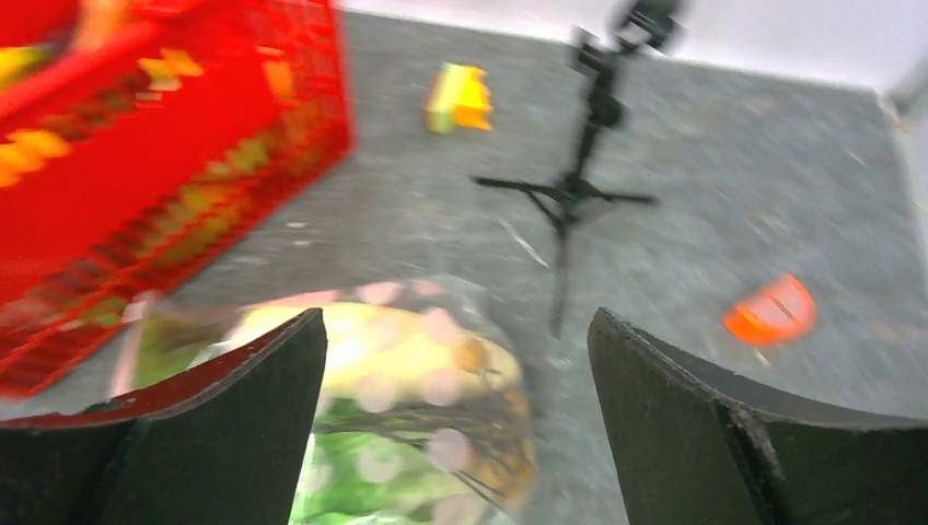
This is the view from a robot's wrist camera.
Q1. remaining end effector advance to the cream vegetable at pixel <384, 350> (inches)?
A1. 2.6

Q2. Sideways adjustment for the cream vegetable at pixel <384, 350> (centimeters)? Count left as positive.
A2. 4.8

